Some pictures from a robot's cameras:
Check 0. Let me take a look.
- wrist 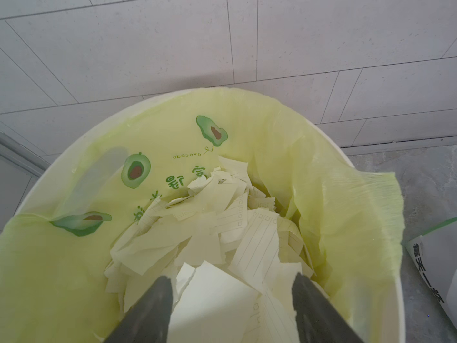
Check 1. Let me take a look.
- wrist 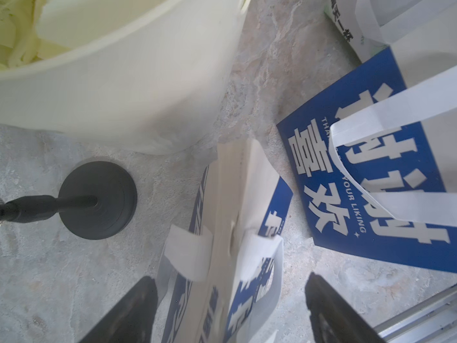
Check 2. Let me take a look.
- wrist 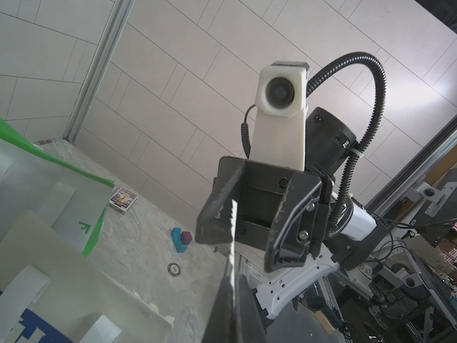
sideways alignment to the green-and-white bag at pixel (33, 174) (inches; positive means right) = -11.3
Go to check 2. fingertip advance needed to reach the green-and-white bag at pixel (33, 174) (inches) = 8.1
